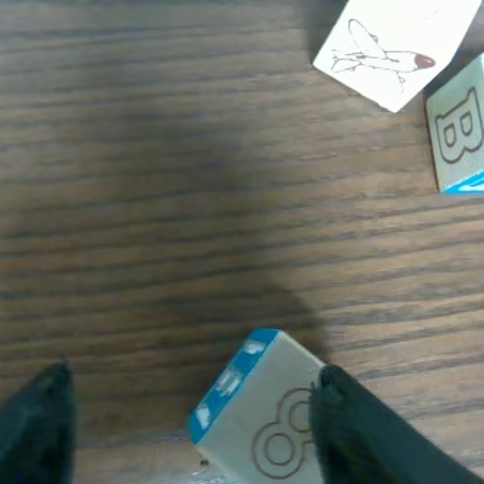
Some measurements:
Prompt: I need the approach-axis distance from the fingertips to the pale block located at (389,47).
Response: Estimated 0.065 m.

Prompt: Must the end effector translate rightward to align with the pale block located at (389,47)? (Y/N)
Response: Y

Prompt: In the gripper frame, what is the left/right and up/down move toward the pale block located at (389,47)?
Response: Move the gripper 0.054 m to the right and 0.059 m up.

